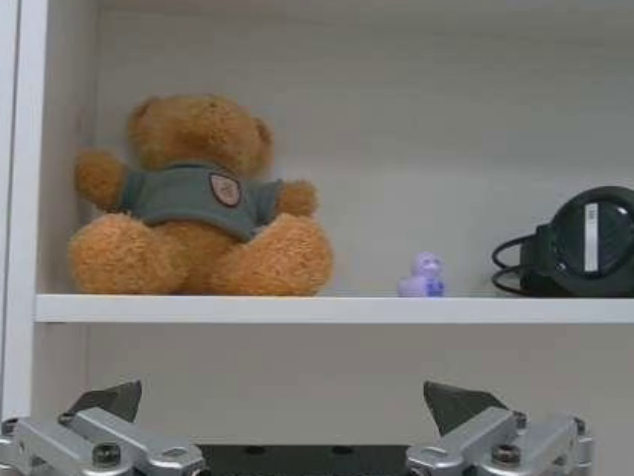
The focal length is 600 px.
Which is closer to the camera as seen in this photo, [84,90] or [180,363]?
[84,90]

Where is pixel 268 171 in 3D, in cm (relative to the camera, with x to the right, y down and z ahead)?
(-5.4, -7.3, 66.2)

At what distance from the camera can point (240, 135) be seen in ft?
1.827

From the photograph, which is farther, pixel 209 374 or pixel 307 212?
pixel 209 374

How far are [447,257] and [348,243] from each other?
117 mm

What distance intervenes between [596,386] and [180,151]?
21.33 inches

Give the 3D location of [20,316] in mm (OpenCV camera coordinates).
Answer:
(-193, 51, 369)

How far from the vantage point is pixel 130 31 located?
64.6 cm

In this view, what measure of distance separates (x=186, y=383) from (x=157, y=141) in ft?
0.828

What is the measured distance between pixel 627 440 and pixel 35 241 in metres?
0.682

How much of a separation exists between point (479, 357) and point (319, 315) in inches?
13.38

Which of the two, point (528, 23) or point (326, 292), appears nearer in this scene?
point (326, 292)

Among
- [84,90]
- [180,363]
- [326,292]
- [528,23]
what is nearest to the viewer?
[84,90]

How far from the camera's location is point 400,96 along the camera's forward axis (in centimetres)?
71.0

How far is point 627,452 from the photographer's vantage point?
28.24 inches

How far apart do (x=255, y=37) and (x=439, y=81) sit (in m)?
0.222

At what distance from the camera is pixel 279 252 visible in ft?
1.484

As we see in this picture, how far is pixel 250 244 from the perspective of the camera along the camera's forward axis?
18.70 inches

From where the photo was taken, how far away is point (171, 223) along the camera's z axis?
1.652 feet

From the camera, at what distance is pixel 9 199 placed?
37.9 cm

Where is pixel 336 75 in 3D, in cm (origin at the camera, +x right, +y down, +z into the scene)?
(2.1, -18.5, 69.5)

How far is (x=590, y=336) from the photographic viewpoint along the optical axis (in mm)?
724

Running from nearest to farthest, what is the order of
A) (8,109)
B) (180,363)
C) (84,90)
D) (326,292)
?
1. (8,109)
2. (84,90)
3. (180,363)
4. (326,292)
